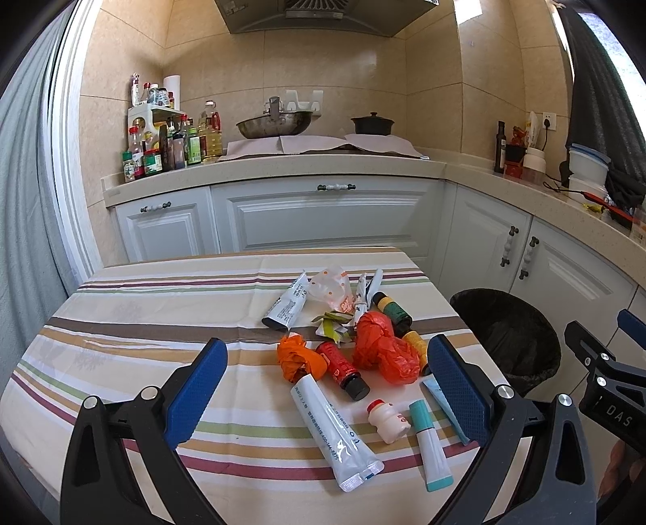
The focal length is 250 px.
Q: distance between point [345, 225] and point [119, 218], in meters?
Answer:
~0.810 m
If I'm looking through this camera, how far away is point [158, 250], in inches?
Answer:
~28.3 in
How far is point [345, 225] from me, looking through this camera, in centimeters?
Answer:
~81.9 cm
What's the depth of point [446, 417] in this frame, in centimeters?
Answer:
~18.6 cm
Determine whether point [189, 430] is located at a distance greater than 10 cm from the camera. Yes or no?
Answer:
No
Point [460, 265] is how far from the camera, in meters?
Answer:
~0.784 m
